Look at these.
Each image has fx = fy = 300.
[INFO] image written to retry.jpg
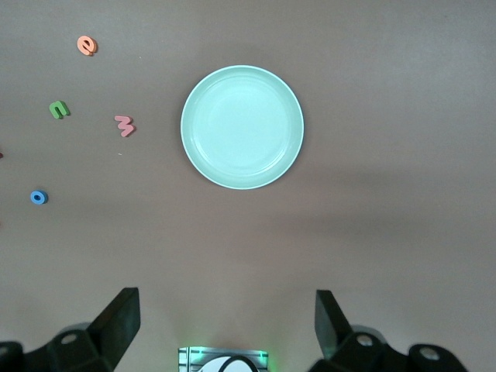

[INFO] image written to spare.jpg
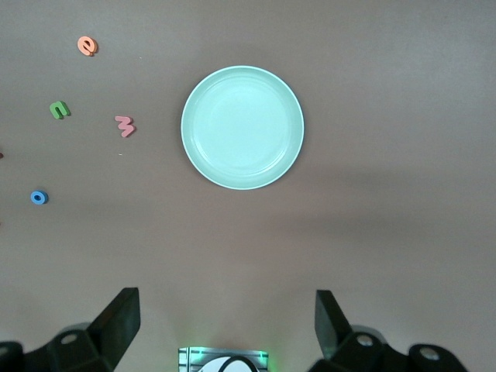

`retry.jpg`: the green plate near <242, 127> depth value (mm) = 501
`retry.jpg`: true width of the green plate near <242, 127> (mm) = 198
